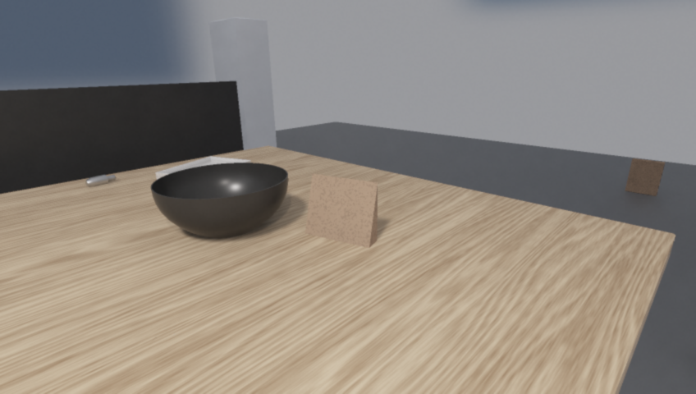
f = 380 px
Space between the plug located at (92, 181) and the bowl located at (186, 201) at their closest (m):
0.24
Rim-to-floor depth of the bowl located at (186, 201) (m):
0.05
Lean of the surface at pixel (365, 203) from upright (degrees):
17
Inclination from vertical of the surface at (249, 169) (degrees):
6
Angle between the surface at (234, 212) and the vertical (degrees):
15
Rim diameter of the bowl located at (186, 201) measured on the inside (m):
0.14
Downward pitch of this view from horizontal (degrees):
19
